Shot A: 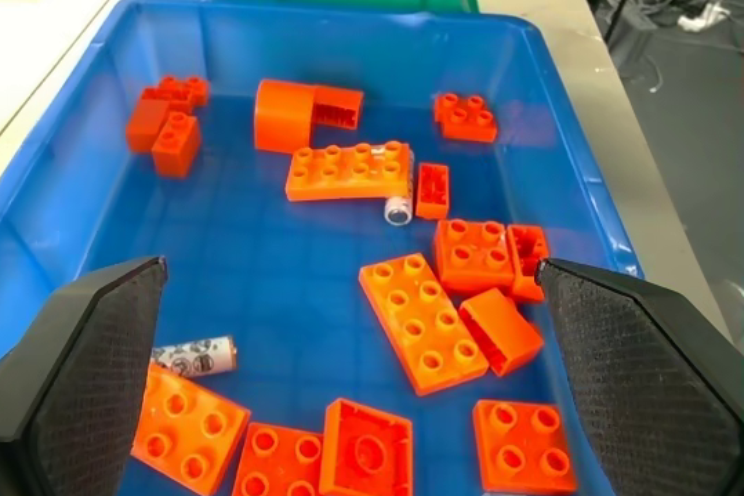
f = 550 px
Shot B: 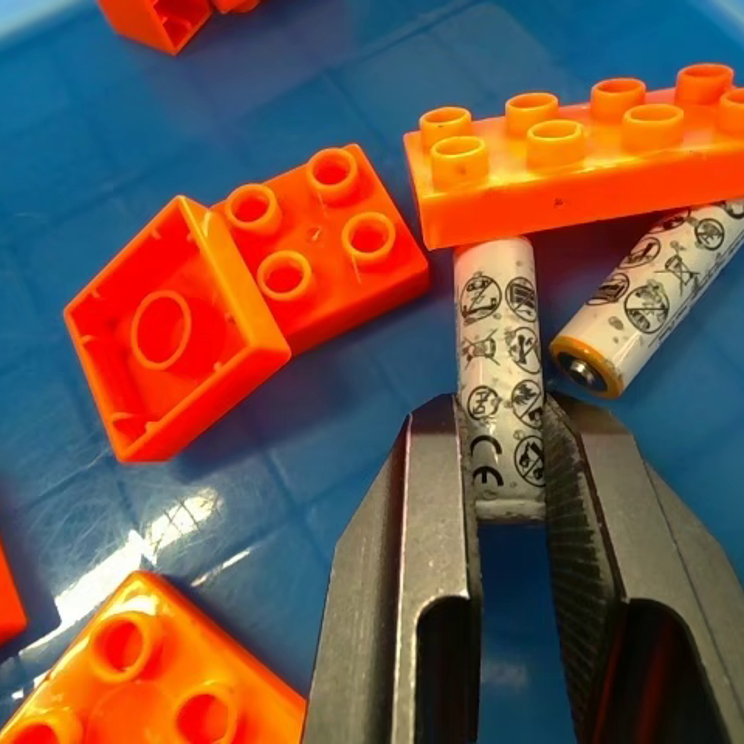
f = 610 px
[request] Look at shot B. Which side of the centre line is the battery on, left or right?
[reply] right
